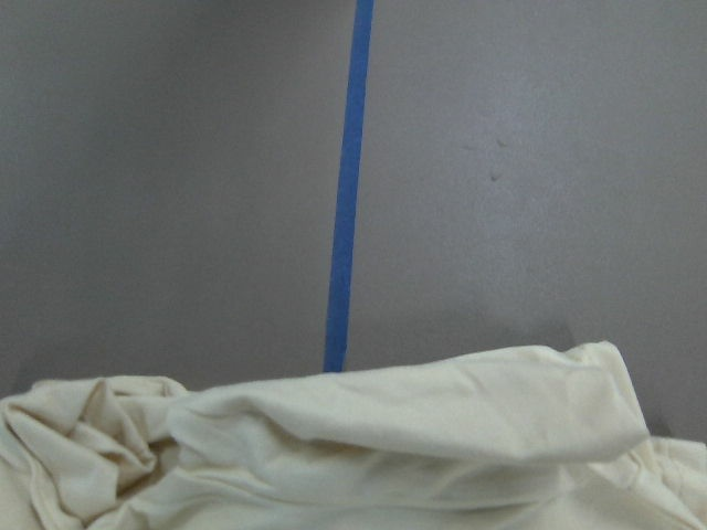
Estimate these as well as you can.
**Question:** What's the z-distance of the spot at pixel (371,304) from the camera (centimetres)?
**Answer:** Approximately 23.8cm.

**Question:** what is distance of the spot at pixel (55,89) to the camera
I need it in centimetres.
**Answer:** Its depth is about 27.3cm.

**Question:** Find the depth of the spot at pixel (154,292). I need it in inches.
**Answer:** 9.4in.

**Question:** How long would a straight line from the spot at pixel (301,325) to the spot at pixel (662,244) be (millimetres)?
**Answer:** Close to 180mm.

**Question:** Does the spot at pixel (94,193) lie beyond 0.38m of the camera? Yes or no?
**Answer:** No.

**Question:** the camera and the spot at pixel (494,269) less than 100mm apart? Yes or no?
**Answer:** No.

